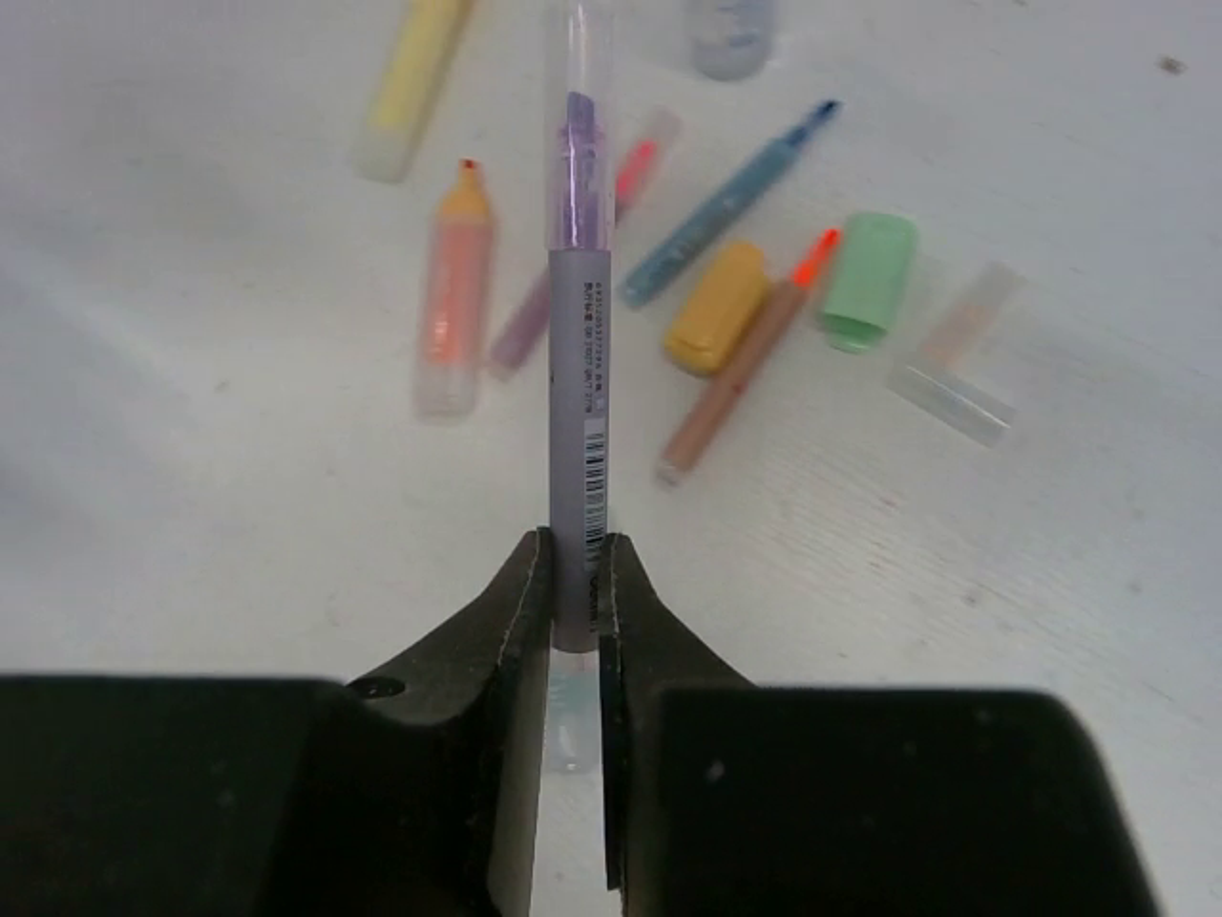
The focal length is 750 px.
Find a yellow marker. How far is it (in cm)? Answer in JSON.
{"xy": [401, 109], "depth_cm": 30.5}
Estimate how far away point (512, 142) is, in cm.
30.5
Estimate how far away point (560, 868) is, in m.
0.25
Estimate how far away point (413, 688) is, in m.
0.07
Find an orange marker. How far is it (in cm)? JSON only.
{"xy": [455, 295], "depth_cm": 28.4}
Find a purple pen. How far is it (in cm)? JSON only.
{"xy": [579, 42], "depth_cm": 30.5}
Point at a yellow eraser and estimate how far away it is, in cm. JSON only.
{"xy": [711, 325], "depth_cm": 25.6}
